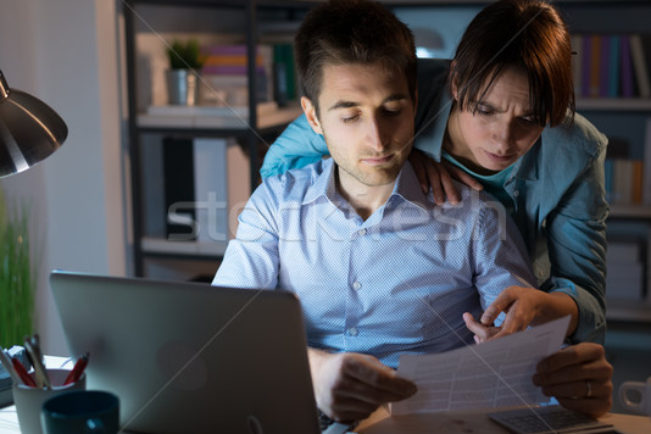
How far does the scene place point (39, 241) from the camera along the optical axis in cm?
252

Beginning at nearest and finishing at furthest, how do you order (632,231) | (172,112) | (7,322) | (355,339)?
(355,339)
(7,322)
(172,112)
(632,231)

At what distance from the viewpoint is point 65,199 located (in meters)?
2.56

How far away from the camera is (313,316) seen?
4.85 ft

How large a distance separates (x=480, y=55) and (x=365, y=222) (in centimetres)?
37

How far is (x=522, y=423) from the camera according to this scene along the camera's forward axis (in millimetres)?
1045

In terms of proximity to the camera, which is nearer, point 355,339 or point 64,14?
point 355,339

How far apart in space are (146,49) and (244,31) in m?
0.69

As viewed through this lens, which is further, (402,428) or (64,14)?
(64,14)

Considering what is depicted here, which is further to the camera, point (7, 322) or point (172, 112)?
point (172, 112)

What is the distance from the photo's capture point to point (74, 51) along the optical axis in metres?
2.47

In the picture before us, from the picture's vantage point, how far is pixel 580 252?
1548 millimetres

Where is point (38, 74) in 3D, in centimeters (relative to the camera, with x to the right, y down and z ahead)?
(-89, -44, 251)

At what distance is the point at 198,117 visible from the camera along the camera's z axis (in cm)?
258

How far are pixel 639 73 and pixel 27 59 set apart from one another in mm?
2139

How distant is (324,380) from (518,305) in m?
0.34

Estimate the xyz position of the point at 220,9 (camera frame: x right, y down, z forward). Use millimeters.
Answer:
(-409, -807, 3122)

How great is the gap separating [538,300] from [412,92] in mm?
473

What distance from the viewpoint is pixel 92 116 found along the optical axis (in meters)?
2.52

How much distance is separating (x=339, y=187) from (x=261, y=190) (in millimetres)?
158

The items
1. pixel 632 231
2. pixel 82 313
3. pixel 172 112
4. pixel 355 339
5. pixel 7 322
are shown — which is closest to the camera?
pixel 82 313

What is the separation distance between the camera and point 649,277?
3.04 m

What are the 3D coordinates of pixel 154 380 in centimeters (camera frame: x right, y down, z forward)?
(-21, 20, 100)
